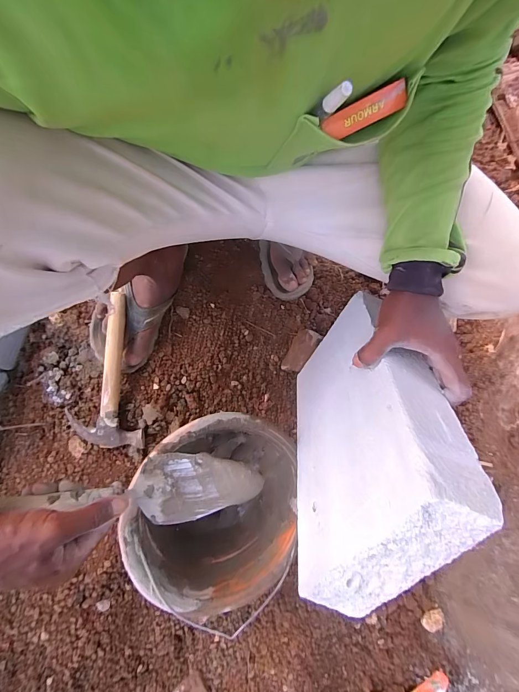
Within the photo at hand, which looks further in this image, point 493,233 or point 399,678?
point 399,678

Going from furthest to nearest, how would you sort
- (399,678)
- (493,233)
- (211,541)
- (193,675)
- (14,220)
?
(399,678)
(193,675)
(211,541)
(493,233)
(14,220)

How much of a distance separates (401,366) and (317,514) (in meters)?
0.188

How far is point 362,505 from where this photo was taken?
0.994ft

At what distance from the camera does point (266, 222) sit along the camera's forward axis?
0.401 metres

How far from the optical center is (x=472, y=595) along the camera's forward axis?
0.736 metres

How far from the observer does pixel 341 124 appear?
0.236 meters

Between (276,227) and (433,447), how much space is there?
11.52 inches

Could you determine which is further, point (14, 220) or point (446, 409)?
point (446, 409)

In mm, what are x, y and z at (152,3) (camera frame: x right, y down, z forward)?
(-44, -142, 138)

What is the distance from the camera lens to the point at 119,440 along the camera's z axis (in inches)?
21.52

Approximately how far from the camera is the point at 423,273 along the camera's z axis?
1.175 feet

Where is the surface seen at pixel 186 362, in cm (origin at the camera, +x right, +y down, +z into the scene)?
(-13.4, 3.0, 60.7)

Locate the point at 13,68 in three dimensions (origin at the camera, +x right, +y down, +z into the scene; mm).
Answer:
(-112, -126, 152)

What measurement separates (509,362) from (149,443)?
0.879 m

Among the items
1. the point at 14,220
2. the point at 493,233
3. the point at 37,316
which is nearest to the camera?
the point at 14,220

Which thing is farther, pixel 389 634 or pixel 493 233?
pixel 389 634

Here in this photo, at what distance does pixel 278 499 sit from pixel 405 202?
0.454 m

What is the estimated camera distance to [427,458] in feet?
0.869

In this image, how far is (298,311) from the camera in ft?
2.197

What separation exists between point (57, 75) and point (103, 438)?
0.500 m

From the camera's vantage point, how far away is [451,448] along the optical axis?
28.7 cm

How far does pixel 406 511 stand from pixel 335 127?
0.287m
